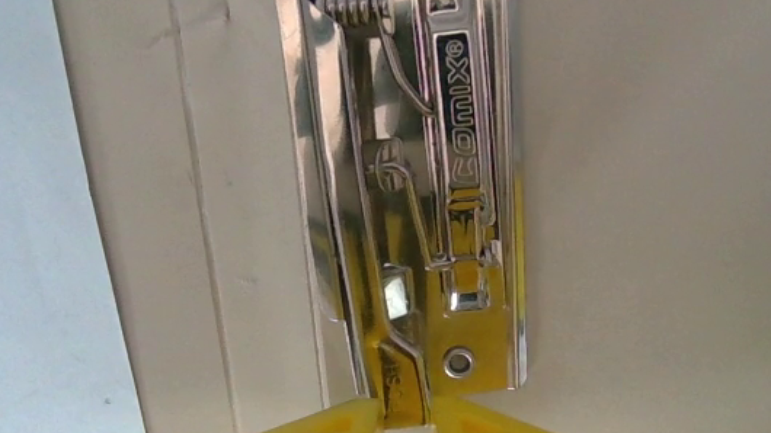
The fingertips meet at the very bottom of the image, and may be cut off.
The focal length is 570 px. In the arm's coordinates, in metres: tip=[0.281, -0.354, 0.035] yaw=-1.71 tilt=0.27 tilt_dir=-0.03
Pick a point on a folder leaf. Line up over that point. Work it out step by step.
Folder leaf: at (681, 156)
Spot straight below the gripper: (405, 425)
Offset right in the image: about 0.045 m
Offset up in the image: about 0.044 m
Image right, in the arm's axes = (cos(yaw), sin(yaw)) = (cos(-1.71), sin(-1.71)) = (-0.139, -0.990)
Image up, in the arm's axes = (-sin(yaw), cos(yaw)) = (0.990, -0.139)
Move = offset right * image right + offset up * image up = 0.045 * (-0.139, -0.990) + 0.044 * (0.990, -0.139) = (0.037, -0.051) m
Goal = tip + move = (0.281, -0.354) + (0.037, -0.051) = (0.318, -0.405) m
Length of the move = sqrt(0.037^2 + (-0.051)^2) = 0.063 m
Already lined up (within 0.02 m)? 0.063 >= 0.02, so no
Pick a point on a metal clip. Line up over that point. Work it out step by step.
Metal clip: at (428, 156)
Spot straight below the gripper: (405, 425)
Offset right in the image: about 0.004 m
Offset up in the image: about 0.044 m
Image right, in the arm's axes = (cos(yaw), sin(yaw)) = (cos(-1.71), sin(-1.71)) = (-0.139, -0.990)
Image up, in the arm's axes = (-sin(yaw), cos(yaw)) = (0.990, -0.139)
Move = offset right * image right + offset up * image up = 0.004 * (-0.139, -0.990) + 0.044 * (0.990, -0.139) = (0.043, -0.010) m
Goal = tip + move = (0.281, -0.354) + (0.043, -0.010) = (0.324, -0.364) m
Length of the move = sqrt(0.043^2 + (-0.010)^2) = 0.044 m
Already lined up (within 0.02 m)? 0.044 >= 0.02, so no
